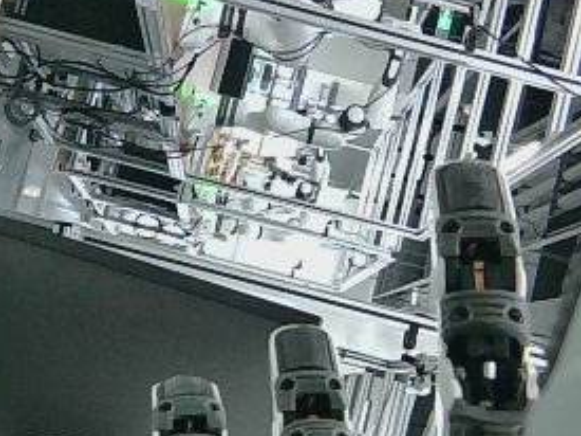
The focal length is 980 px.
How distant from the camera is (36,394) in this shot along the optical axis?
58.8cm

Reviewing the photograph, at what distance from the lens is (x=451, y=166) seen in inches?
8.45

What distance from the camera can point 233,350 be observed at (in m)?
0.518

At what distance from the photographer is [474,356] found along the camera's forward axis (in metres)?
0.186

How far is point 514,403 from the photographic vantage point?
0.183m

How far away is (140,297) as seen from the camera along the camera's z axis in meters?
0.486

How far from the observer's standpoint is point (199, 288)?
47.3 centimetres

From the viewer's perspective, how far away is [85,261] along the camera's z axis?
46.2cm
